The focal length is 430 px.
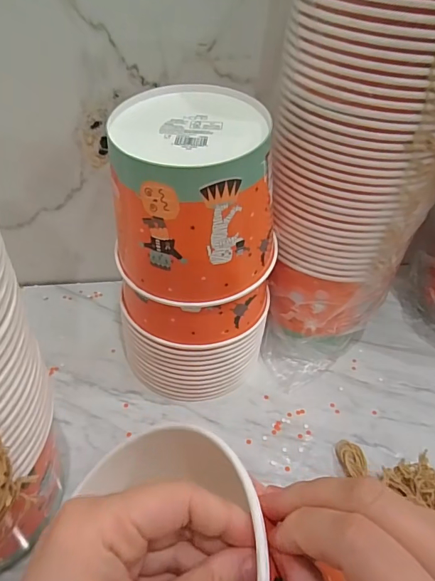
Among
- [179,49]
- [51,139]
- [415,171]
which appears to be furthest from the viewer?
[51,139]

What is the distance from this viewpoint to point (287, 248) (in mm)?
446

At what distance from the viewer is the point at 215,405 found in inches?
18.96

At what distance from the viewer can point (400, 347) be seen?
21.81 inches

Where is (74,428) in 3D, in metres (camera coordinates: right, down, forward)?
(-0.150, 0.145, 0.449)

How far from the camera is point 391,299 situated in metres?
0.627

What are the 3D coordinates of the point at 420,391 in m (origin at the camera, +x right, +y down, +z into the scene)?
(0.241, 0.120, 0.507)

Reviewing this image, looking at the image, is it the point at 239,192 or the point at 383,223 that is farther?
the point at 383,223

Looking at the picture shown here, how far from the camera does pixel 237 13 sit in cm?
41.8

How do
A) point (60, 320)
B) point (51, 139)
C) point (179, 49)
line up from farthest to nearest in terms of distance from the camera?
point (60, 320) > point (51, 139) > point (179, 49)

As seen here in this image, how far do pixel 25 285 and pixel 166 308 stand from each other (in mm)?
302

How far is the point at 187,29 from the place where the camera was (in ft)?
1.386

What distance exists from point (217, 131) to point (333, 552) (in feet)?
0.990

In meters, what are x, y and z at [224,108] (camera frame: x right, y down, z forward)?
(0.006, -0.158, 0.372)

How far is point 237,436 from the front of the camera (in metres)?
0.454

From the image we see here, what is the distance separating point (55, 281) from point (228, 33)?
0.388 meters

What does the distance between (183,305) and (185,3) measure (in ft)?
0.949

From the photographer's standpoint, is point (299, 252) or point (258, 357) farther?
point (258, 357)

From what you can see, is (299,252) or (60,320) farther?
(60,320)

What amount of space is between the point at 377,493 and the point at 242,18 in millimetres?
432

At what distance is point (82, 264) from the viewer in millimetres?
595

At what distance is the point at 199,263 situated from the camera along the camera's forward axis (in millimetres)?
358

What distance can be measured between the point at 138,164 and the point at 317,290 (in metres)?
0.243
